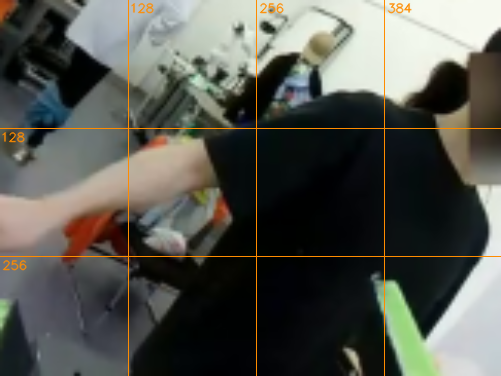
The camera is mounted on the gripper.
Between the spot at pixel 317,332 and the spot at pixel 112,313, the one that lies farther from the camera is the spot at pixel 112,313.
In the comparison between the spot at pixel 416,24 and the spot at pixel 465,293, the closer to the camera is the spot at pixel 465,293.
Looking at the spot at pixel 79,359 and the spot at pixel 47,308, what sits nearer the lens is the spot at pixel 79,359.
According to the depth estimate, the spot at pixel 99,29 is 318 cm from the camera.
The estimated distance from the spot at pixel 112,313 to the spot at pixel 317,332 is 214 cm.
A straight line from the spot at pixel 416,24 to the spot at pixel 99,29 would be 266 cm long.
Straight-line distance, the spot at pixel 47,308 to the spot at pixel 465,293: 168 cm.
